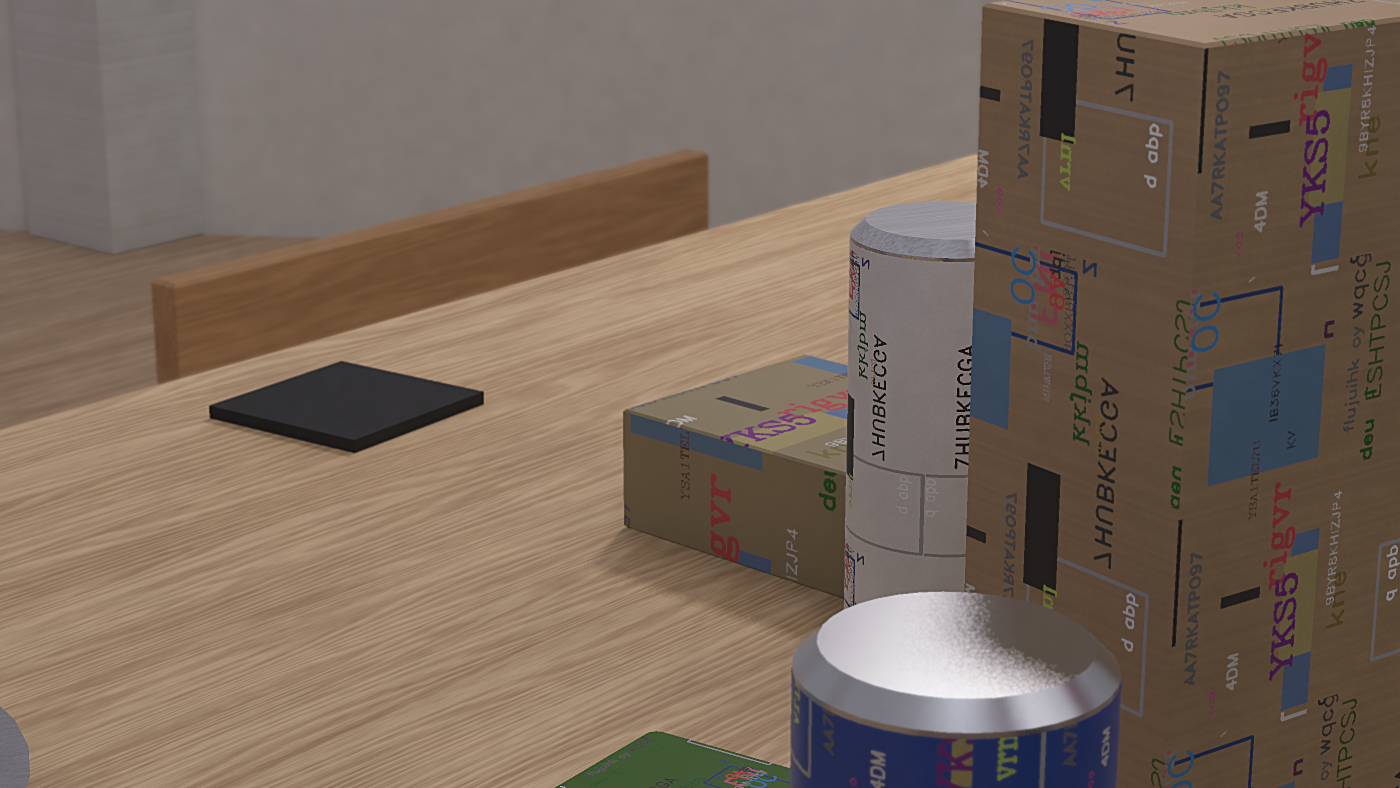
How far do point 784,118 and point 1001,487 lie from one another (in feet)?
11.430

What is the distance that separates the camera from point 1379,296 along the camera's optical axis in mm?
524

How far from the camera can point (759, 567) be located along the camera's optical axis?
83.6cm

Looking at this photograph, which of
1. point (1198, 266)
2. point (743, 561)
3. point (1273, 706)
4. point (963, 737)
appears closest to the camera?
point (963, 737)

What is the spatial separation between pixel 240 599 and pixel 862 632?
1.366 feet

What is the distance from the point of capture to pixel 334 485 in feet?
3.008

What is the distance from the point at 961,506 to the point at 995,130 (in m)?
0.198

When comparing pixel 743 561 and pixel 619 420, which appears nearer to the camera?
pixel 743 561

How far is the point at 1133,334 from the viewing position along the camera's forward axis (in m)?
0.507

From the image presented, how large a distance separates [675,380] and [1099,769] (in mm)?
625

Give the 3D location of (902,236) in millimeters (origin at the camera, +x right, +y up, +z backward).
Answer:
(53, 41, -696)

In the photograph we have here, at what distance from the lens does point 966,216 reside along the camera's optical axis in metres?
0.717

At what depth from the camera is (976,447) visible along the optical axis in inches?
21.70

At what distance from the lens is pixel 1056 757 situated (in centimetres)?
41.0

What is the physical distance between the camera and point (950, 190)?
1.360m

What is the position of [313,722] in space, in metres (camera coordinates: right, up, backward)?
(-0.105, -0.090, -0.726)

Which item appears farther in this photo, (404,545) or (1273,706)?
(404,545)

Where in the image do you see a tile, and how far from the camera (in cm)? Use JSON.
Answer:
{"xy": [346, 406], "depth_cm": 98.7}
